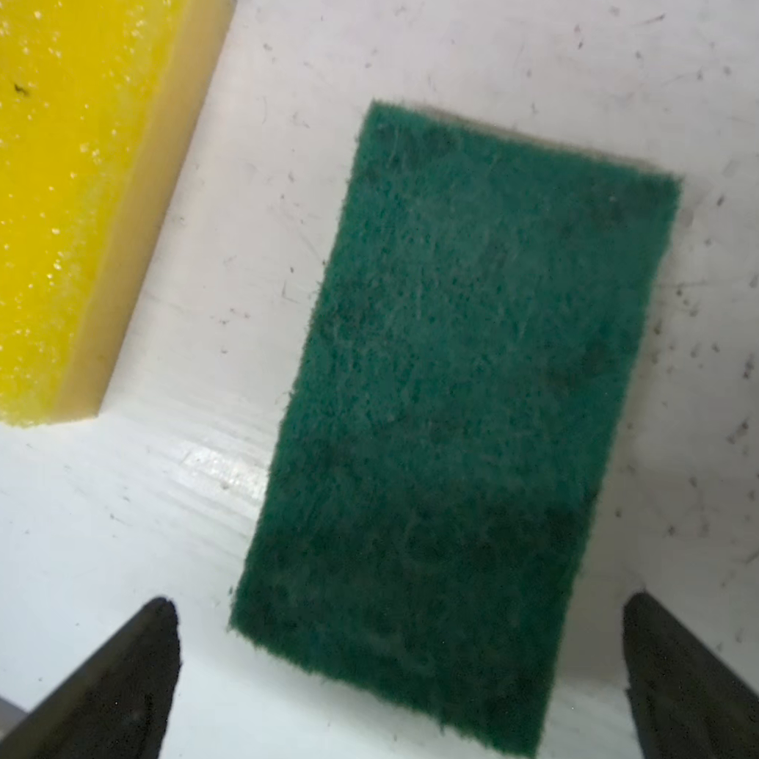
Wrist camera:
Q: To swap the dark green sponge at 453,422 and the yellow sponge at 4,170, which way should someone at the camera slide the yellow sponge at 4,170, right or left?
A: Right
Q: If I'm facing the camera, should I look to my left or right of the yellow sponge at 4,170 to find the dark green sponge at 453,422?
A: Left
